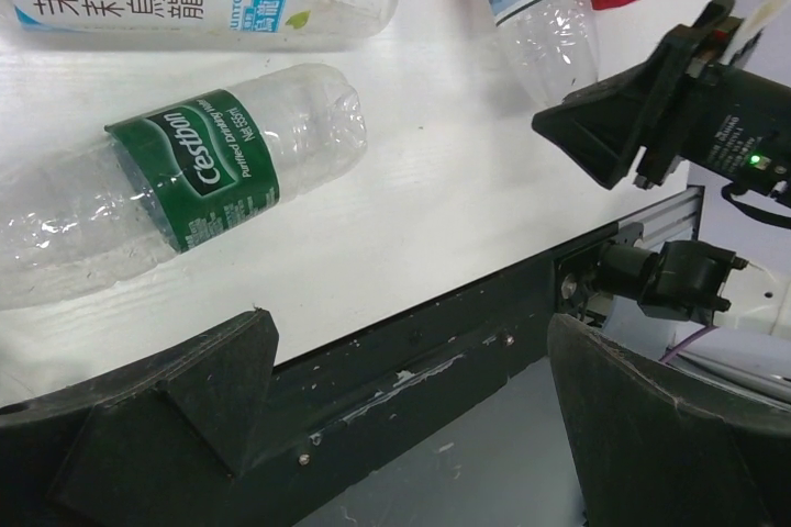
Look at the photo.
[request] Where should a highlight box go to cover the bottle seen at (99, 209), right or left?
A) left B) right
[reply] A) left
[request] Which way should the wrist camera pan, right or left, to bring the bottle seen at (99, 209) to the middle of the image?
A) right B) left
[reply] B) left
